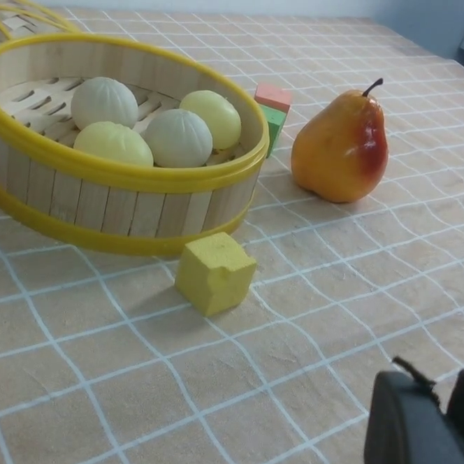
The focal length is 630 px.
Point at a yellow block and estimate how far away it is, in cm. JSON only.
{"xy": [214, 274], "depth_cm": 38.7}
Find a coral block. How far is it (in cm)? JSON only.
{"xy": [270, 95], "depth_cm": 61.5}
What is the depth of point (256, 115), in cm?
50.8
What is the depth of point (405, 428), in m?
0.095
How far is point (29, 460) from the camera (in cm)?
28.9
